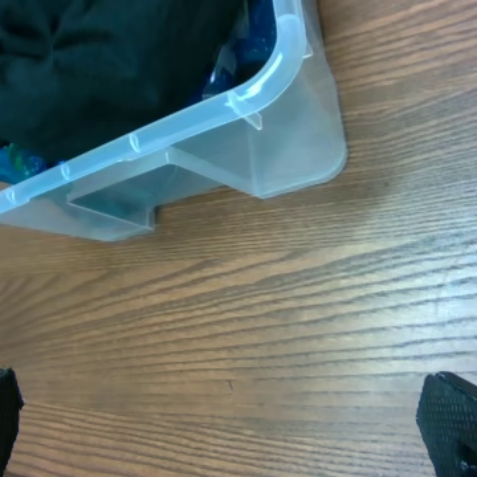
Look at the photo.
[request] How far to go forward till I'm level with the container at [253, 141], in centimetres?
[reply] 16.5
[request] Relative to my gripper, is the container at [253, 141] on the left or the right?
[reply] right
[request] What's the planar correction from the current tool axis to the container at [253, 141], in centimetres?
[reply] 1.8 to the right, 2.1 up
